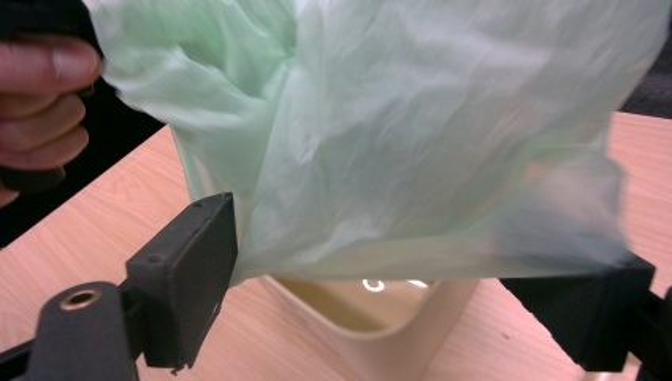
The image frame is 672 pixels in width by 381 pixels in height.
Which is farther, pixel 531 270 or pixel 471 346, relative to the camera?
pixel 471 346

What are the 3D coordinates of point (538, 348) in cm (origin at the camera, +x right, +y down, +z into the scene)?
(14.7, 11.5, 24.7)

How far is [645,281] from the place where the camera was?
6.4 cm

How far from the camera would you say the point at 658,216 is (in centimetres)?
29.5

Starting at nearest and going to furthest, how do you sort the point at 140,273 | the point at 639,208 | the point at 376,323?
the point at 140,273
the point at 376,323
the point at 639,208

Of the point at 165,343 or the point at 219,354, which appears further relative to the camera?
the point at 219,354

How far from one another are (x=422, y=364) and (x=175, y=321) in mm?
209

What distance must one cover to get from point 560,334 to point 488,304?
0.729 feet

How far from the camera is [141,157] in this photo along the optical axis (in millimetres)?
517

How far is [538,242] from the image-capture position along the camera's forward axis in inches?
2.94

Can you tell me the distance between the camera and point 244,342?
0.294 m

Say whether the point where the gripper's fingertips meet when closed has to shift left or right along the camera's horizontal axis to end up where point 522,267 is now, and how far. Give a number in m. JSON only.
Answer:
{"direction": "right", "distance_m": 0.034}

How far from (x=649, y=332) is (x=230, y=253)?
88mm

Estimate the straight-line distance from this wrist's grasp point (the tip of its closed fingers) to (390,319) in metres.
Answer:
0.199

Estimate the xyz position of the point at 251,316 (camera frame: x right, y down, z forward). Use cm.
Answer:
(-7.5, 11.3, 30.8)

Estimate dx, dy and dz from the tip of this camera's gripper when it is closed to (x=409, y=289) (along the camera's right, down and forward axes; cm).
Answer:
(5.5, 7.9, 18.3)

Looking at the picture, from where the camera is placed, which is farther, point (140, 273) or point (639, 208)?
point (639, 208)

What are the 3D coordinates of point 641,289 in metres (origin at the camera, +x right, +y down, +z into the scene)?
(0.057, 0.019, 0.064)

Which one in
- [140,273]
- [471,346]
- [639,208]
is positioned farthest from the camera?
[639,208]

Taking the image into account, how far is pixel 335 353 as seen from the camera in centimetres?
27.3

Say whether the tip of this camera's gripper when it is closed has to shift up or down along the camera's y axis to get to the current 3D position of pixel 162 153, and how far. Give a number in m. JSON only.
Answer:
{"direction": "up", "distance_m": 0.062}

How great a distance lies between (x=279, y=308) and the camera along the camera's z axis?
12.12 inches

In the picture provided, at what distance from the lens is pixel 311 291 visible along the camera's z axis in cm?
31.2

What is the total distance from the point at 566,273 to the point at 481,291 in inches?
9.08

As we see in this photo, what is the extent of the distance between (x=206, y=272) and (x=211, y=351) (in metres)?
0.262

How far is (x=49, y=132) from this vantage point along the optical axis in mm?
176
